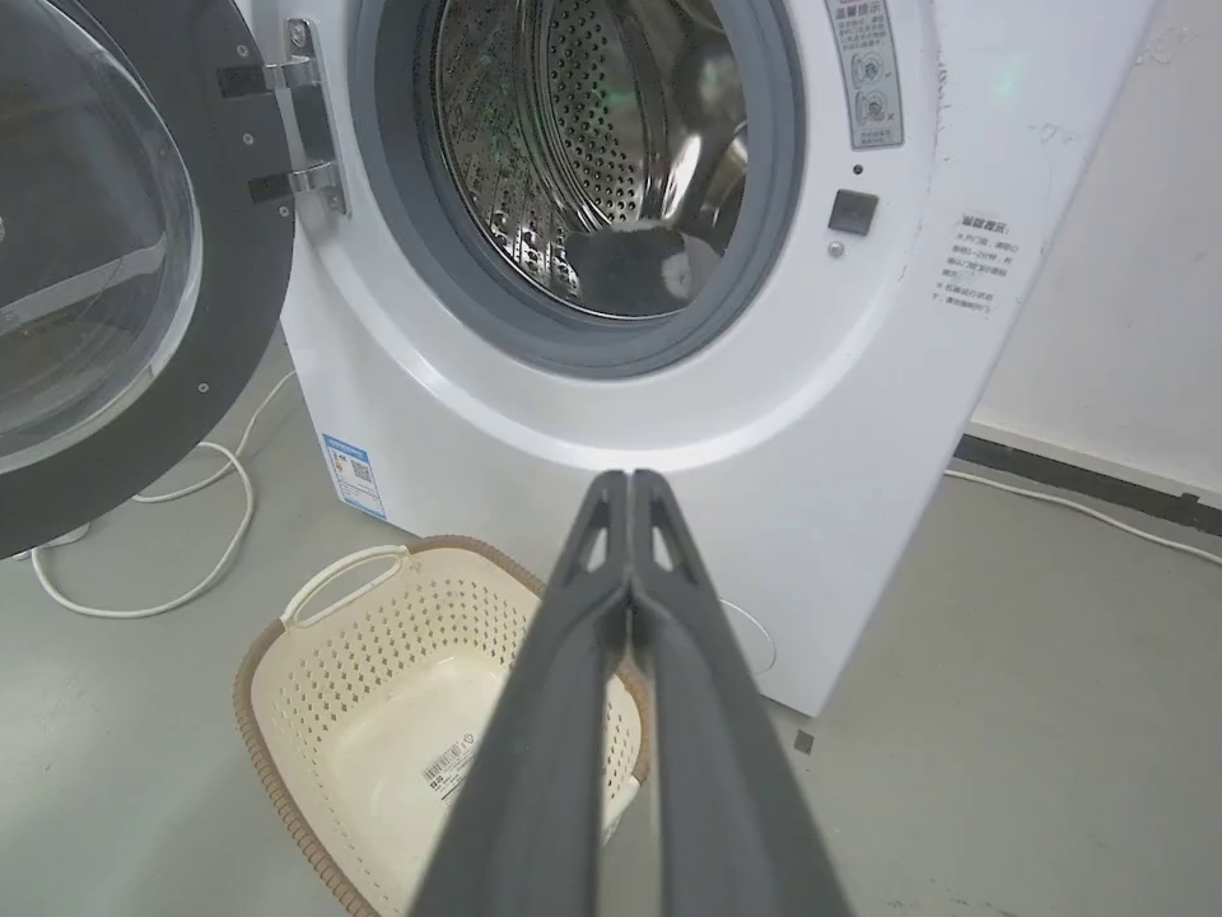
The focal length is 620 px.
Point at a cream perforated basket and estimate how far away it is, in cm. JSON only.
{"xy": [312, 662], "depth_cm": 53.9}
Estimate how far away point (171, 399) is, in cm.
44.8
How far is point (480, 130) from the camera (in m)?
0.56
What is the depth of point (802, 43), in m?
0.31
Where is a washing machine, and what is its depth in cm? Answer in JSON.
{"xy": [525, 459], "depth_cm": 57.3}
